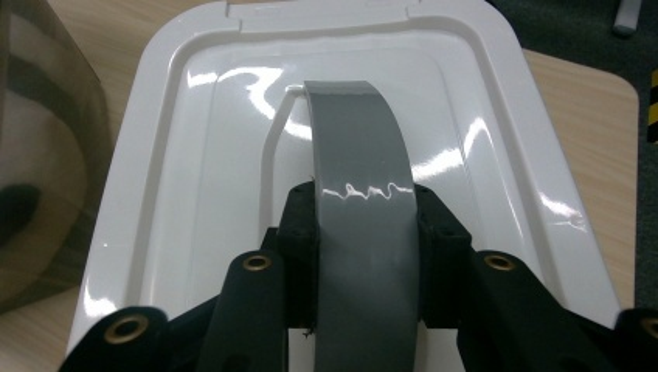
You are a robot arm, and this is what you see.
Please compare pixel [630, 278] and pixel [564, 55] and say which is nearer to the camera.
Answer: Of the two, pixel [630, 278] and pixel [564, 55], the one nearest the camera is pixel [630, 278].
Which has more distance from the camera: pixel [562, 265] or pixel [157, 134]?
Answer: Between pixel [157, 134] and pixel [562, 265], the object deeper in the scene is pixel [157, 134].
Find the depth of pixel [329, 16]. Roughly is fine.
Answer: The distance between the lens and pixel [329, 16] is 16 centimeters.
